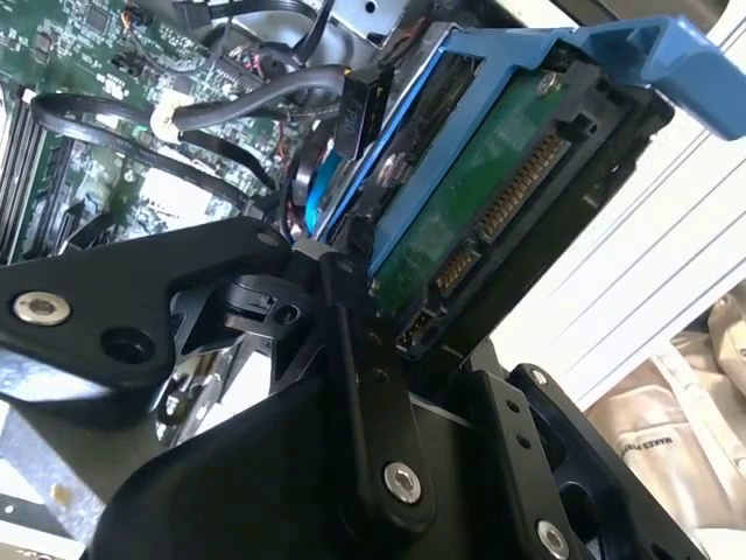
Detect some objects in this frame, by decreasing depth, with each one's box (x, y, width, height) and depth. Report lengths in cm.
1. beige bag: [587, 286, 159, 273], 53.3 cm
2. black cable: [125, 19, 107, 58], 29.2 cm
3. black cable: [199, 23, 57, 27], 29.1 cm
4. green circuit board: [0, 0, 304, 261], 28.8 cm
5. black cable: [291, 0, 44, 64], 22.2 cm
6. black cable: [180, 131, 96, 59], 20.3 cm
7. black cable: [31, 93, 217, 116], 17.0 cm
8. black cable: [173, 65, 174, 66], 12.1 cm
9. black cable connector: [335, 66, 59, 94], 11.3 cm
10. green circuit board: [373, 71, 193, 245], 10.8 cm

